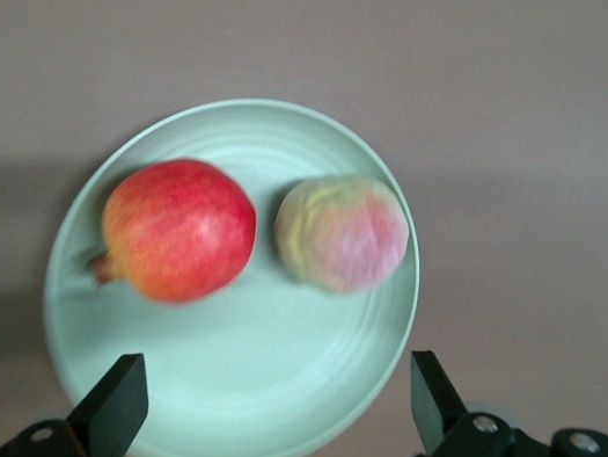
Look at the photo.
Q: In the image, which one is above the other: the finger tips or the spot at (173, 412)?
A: the finger tips
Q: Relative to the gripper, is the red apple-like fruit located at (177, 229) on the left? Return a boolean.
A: true
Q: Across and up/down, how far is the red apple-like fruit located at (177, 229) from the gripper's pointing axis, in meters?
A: left: 0.052 meters; up: 0.037 meters
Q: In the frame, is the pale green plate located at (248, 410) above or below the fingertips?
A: below
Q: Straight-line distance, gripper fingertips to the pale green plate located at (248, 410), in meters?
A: 0.151 meters
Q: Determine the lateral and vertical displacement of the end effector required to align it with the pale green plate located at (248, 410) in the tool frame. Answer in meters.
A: left: 0.027 meters; down: 0.093 meters
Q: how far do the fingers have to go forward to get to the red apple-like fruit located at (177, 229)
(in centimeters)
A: 6.0 centimeters
